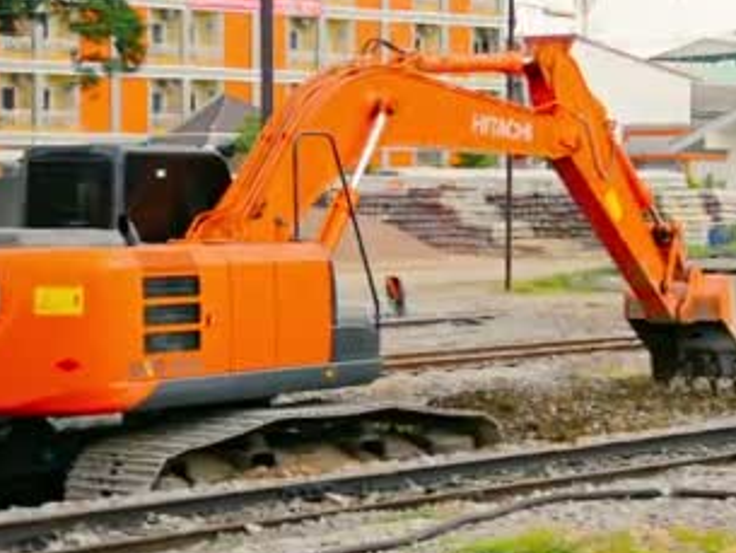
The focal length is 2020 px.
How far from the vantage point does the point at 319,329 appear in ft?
48.4

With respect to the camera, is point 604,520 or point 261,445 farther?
point 261,445

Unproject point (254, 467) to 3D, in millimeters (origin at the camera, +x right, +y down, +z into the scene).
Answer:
(-838, 1409, 14942)

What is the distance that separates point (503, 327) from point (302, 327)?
16463 millimetres

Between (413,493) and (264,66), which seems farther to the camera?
(264,66)

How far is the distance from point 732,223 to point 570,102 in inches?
1834

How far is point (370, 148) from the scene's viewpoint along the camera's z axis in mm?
16067

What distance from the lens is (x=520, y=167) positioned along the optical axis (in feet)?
249

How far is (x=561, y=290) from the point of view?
133 feet

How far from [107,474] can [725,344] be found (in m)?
8.05

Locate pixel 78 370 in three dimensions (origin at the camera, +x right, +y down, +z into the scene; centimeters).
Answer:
(-186, 61, 1305)

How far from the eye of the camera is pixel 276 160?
1509cm

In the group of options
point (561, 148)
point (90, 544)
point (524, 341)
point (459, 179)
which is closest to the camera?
point (90, 544)

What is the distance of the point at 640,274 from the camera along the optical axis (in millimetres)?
19344

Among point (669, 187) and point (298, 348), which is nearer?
point (298, 348)

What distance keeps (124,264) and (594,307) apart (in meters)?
22.8

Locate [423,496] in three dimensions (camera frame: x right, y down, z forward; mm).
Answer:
(383, 1516, 13916)

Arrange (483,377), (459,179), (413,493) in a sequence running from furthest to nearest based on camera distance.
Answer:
(459,179), (483,377), (413,493)

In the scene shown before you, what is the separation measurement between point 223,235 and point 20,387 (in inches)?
88.6

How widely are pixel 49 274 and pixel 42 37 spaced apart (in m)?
66.5

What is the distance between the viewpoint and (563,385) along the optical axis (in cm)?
2196

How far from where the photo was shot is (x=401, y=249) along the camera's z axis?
58.9 metres

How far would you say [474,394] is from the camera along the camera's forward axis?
68.1 ft
